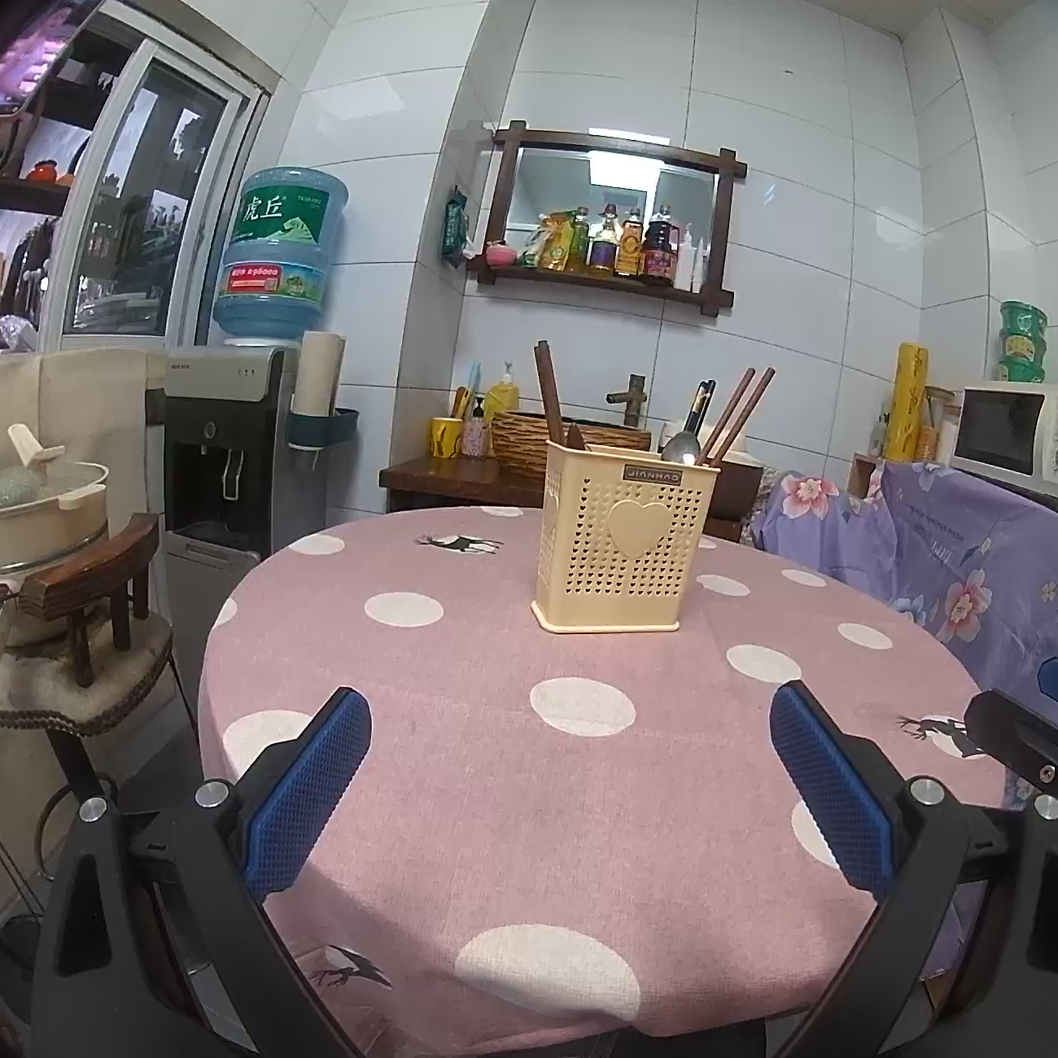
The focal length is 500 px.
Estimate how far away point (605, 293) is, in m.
1.322
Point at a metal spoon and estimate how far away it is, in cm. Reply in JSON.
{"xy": [683, 443], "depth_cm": 45.6}
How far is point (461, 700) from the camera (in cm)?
30.7
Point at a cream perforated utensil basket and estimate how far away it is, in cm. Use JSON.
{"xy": [621, 536], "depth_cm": 40.7}
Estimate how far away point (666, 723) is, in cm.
31.3
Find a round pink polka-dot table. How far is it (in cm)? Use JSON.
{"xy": [487, 798], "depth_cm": 22.7}
